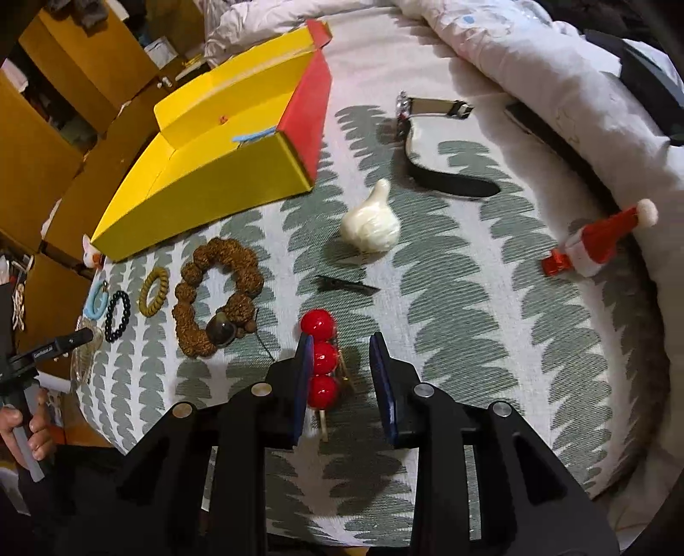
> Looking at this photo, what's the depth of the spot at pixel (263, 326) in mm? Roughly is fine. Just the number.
169
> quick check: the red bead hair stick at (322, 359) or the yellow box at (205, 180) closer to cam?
red bead hair stick
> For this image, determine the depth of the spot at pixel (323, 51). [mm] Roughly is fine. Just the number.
349
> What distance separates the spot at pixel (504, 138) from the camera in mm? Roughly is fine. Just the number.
179
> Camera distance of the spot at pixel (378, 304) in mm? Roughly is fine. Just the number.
148
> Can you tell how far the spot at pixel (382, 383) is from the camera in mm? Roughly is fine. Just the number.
81
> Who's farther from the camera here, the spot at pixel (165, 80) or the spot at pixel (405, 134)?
spot at pixel (165, 80)
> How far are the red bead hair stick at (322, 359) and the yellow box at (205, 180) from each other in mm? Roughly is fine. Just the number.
154
